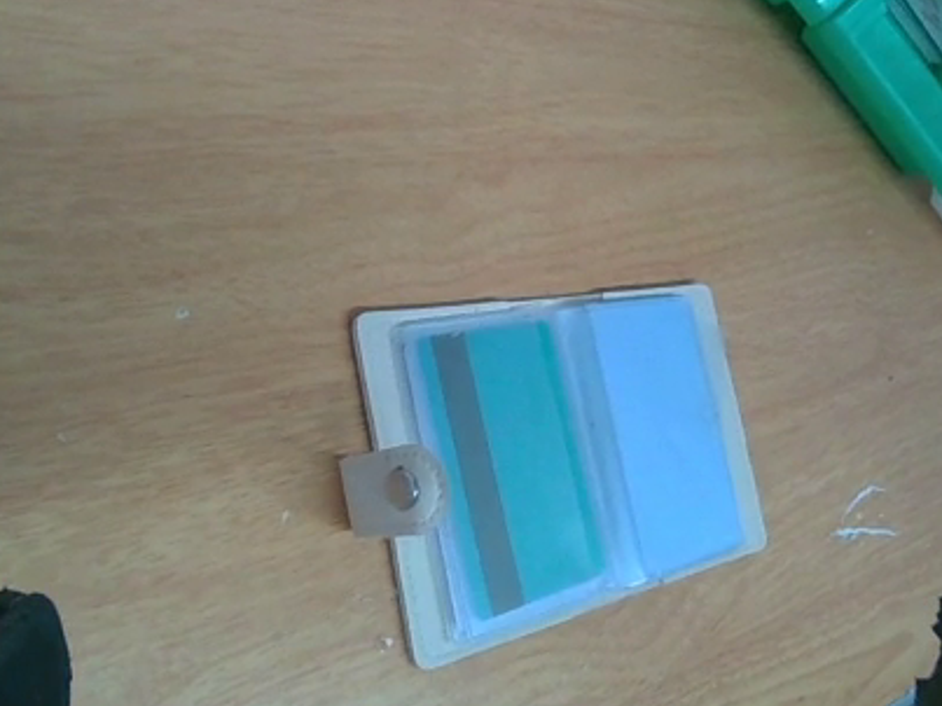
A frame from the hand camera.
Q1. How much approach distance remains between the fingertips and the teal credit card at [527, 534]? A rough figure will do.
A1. About 0.16 meters

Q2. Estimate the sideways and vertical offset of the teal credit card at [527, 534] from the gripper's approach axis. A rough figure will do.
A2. Right 0.01 meters / down 0.11 meters

